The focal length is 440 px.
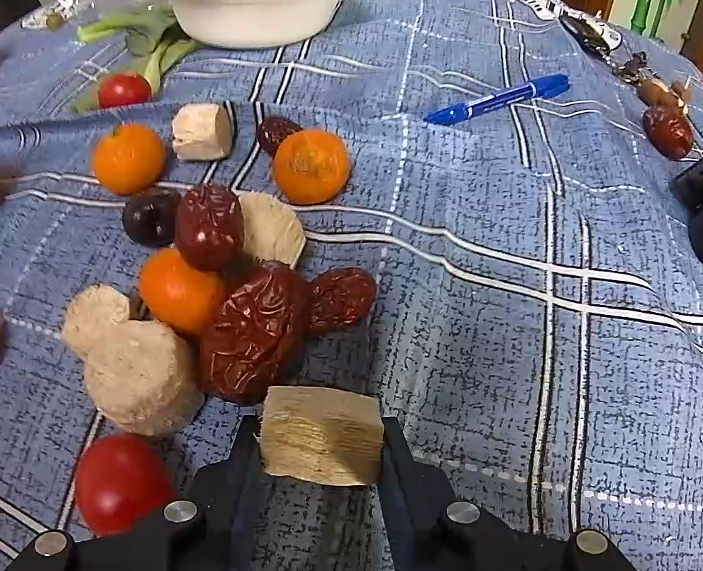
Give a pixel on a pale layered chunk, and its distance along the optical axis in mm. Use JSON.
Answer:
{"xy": [323, 436], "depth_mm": 101}

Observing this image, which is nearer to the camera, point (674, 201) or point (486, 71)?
point (674, 201)

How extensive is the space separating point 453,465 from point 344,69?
230 mm

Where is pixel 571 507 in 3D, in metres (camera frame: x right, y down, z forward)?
(0.071, 0.068, 0.112)

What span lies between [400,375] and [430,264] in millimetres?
47

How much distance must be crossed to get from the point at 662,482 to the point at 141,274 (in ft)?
0.642

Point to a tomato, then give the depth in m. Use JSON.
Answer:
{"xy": [120, 482], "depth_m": 0.093}

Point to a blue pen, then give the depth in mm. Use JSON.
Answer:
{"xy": [500, 99], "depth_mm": 230}

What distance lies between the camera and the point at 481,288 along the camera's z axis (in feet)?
0.518

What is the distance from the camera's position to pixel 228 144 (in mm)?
194

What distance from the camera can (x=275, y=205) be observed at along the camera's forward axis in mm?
148

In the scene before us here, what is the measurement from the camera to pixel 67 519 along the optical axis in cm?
10.4

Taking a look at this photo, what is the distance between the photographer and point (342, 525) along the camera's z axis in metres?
0.110

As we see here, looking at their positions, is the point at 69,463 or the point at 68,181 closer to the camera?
the point at 69,463

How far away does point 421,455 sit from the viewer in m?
0.122

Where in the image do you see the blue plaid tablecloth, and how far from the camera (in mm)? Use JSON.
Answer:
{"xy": [571, 365], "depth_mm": 141}

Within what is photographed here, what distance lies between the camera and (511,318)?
151 mm

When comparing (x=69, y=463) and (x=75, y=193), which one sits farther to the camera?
(x=75, y=193)

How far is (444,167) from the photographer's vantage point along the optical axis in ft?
0.640

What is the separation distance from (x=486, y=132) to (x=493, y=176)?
0.043 meters

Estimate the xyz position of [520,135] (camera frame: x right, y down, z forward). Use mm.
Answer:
(93, -82, 215)
